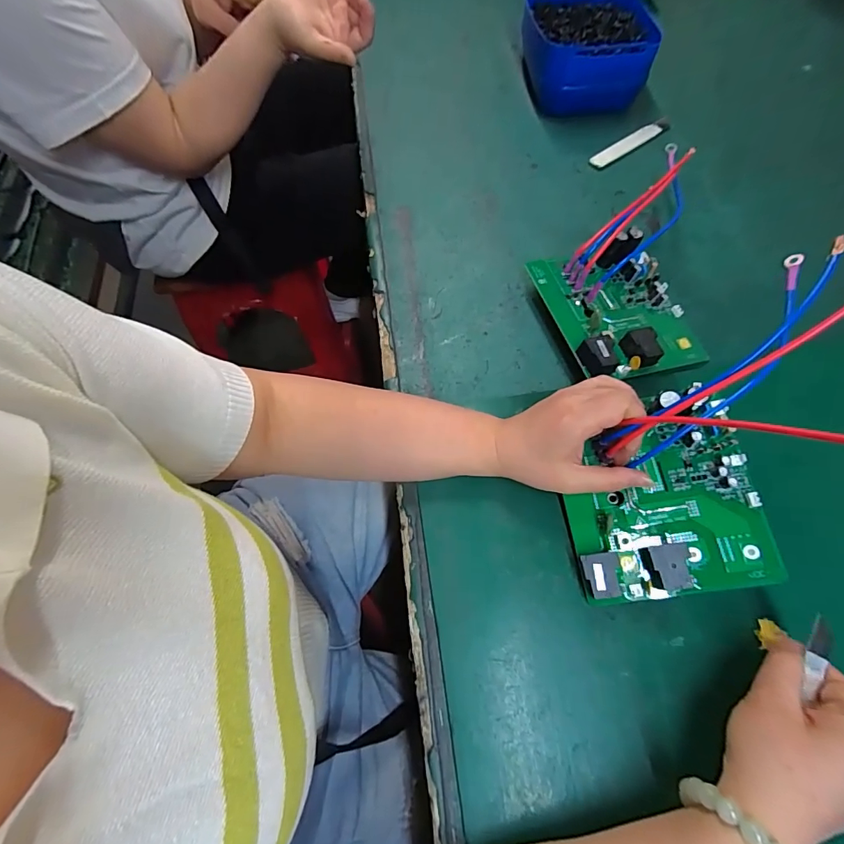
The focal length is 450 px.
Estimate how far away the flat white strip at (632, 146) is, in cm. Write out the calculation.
Endpoints: (591, 166), (666, 122)
True size ≈ 11.2 cm
Size in pixels = √((666 - 591)² + (166 - 122)²) = 87 px
Depth = focal length × true size / size in pixels = 450 × 11.2 / 87 = 57.9 cm
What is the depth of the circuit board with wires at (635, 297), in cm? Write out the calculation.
Endpoints: (690, 148), (690, 368)
True size ≈ 22.9 cm
Size in pixels = 368 - 148 = 220 px
Depth = focal length × true size / size in pixels = 450 × 22.9 / 220 = 46.8 cm
